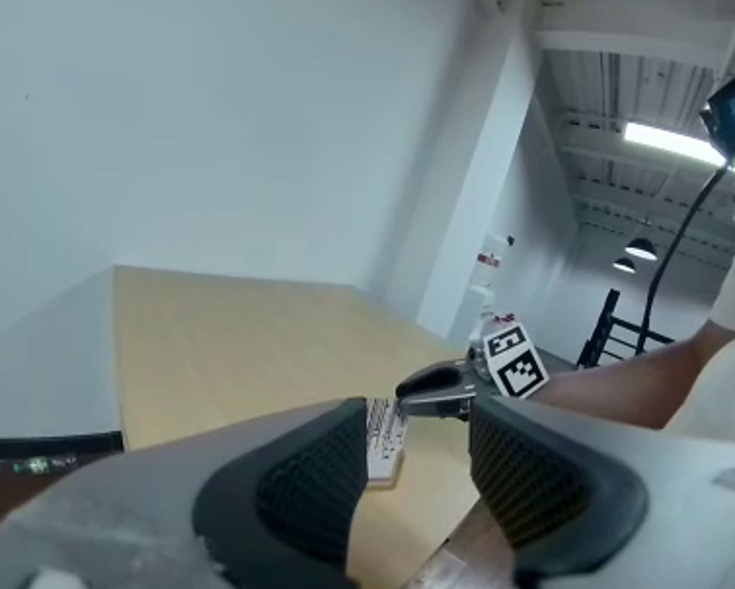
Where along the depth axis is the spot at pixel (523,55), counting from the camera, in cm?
114.4 centimeters.

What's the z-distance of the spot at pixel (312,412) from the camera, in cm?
10.5 centimeters.

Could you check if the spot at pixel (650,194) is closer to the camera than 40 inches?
No.

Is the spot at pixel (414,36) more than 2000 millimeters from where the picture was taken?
No.

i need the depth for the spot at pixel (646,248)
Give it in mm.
2617 millimeters.

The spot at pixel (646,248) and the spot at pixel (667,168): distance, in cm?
122.4 centimeters.

